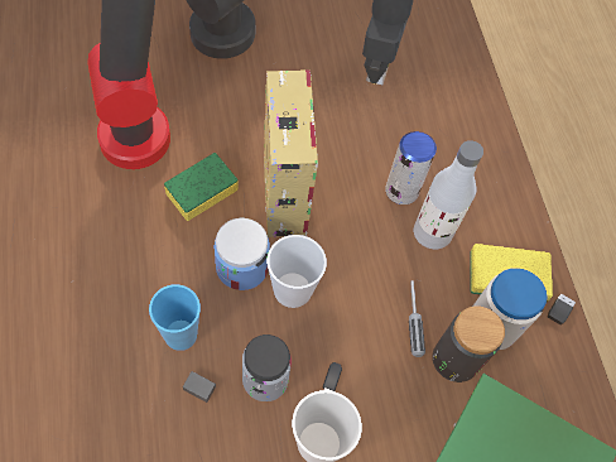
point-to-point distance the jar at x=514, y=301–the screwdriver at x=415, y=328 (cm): 15.5
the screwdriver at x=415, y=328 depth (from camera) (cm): 113.1
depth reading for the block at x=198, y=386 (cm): 106.7
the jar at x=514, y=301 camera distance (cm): 103.5
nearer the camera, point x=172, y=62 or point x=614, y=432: point x=614, y=432
